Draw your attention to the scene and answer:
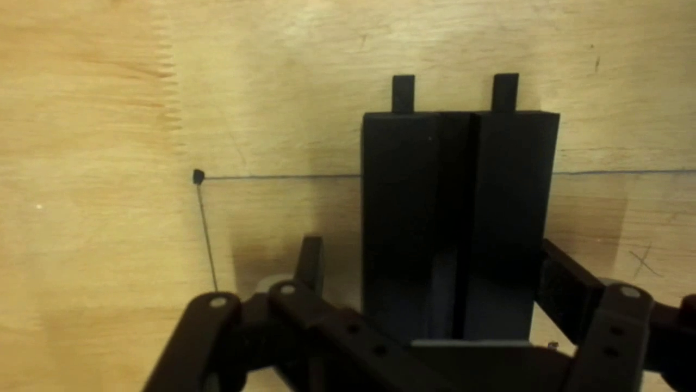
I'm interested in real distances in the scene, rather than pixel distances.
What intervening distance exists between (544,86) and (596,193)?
4.6 centimetres

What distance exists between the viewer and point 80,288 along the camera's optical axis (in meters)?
0.174

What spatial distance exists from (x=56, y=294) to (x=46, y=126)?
0.075m

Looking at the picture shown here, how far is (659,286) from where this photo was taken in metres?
0.160

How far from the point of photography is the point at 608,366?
7.7 cm

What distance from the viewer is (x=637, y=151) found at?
0.476 feet

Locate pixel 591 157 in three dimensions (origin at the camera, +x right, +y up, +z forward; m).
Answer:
(0.089, 0.015, 0.147)

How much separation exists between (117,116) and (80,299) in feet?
0.278

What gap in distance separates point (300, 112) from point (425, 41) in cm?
5.1

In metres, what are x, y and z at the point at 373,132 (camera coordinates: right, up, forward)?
(0.008, 0.023, 0.136)

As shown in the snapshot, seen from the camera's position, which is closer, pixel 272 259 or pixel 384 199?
pixel 384 199

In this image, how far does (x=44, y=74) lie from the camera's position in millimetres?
149

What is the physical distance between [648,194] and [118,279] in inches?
8.49

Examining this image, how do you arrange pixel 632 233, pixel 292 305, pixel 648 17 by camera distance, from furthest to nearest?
pixel 632 233 → pixel 648 17 → pixel 292 305

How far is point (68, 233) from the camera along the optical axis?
0.167 m

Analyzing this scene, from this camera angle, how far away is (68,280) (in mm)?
173

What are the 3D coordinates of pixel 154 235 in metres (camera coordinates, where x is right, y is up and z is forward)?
(-0.081, -0.015, 0.165)

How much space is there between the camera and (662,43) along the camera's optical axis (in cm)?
13.5

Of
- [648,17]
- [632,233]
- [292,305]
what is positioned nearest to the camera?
[292,305]

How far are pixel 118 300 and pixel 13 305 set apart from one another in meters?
0.049

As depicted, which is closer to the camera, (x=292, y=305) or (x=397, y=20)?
(x=292, y=305)

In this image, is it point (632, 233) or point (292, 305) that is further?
point (632, 233)

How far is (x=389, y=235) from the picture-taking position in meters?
0.146
